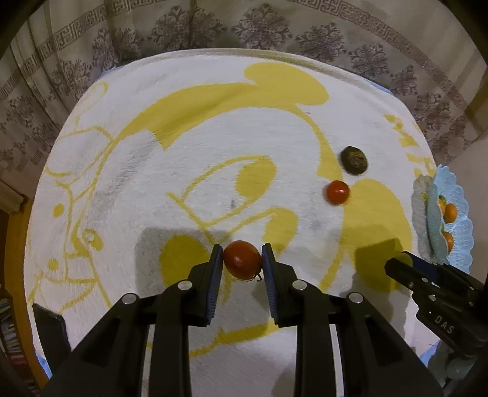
1. How wide should I open the fingers to get around the red tomato seen at (240,258)? [mm] Roughly is fine.
28 millimetres
2. what depth is the red tomato seen at (240,258) at
[mm] Roughly is fine.
112 millimetres
3. Find the depth of the round table seen at (127,193). [mm] Roughly is fine.
178 millimetres
